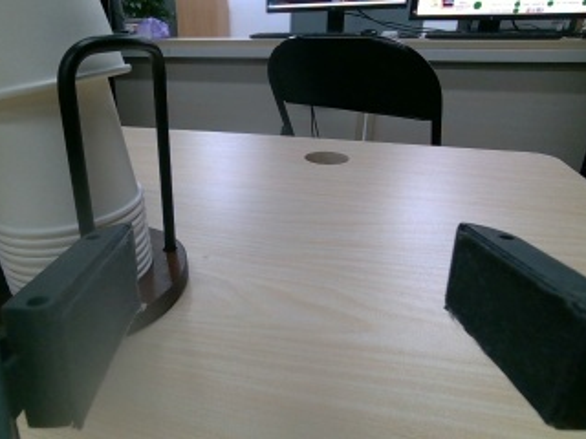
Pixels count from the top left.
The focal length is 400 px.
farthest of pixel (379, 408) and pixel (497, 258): Pixel (379, 408).
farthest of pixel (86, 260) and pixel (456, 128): Pixel (456, 128).
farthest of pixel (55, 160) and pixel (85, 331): Pixel (55, 160).
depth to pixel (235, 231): 29.2 cm.
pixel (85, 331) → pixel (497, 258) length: 8.1 cm.
